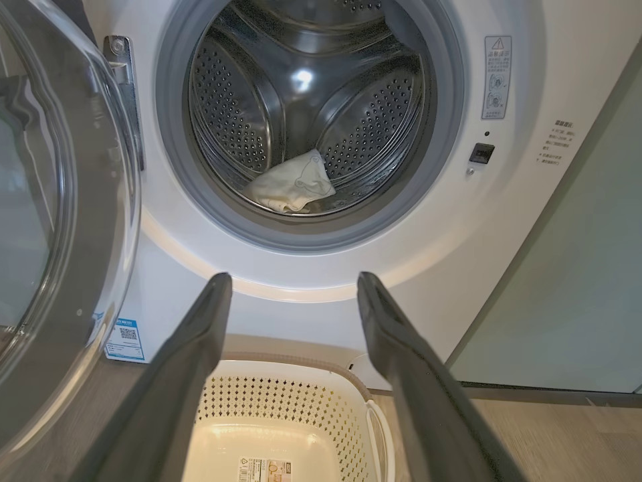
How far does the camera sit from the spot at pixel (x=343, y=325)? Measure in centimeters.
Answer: 51.5 cm
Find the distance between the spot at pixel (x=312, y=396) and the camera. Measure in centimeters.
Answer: 53.3 cm
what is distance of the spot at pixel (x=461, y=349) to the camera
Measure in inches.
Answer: 21.9 in
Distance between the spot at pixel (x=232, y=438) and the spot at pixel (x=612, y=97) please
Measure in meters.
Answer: 0.665 m
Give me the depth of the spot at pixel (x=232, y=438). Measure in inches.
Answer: 20.7 in
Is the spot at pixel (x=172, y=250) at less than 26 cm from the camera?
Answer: no
